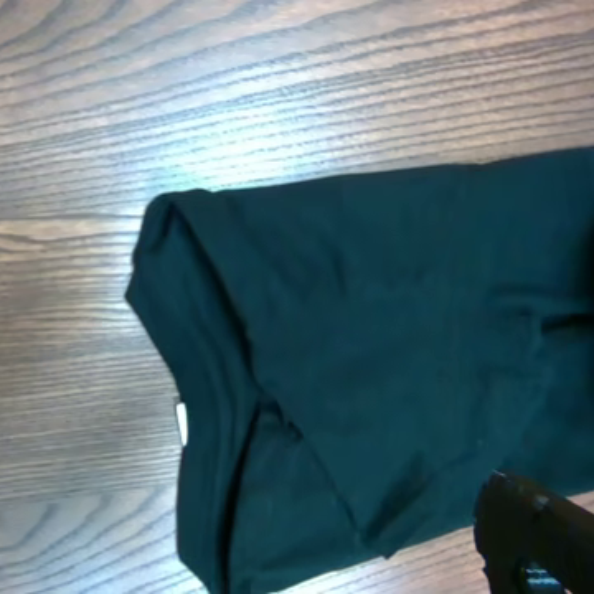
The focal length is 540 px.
Operator: If the gripper were to line up with the small white neck tag at (183, 419), would it shift left or right? Format: JSON
Robot: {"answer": "left"}
Operator: How much more forward travel do the fingers need to be level with the small white neck tag at (183, 419) in centimetres? Format: JSON
Robot: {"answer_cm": 18.2}
